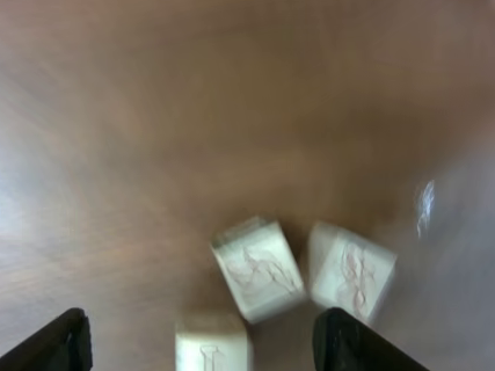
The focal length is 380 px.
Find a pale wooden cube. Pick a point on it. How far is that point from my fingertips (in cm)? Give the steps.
Where the fingertips would meet: at (205, 327), depth ≈ 9.5 cm
Pale wooden cube: at (252, 252), depth ≈ 16.2 cm
Forward = object depth - fingertip depth = 16.2 - 9.5 = 6.7 cm
Right of the fingertips ≈ 1.9 cm
Down from the fingertips ≈ -0.9 cm
Total distance = √(forward² + right² + down²) = √(6.7² + 1.9² + (-0.9)²) = 7.0 cm
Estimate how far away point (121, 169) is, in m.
0.19
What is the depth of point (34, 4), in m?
0.18
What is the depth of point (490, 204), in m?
0.20
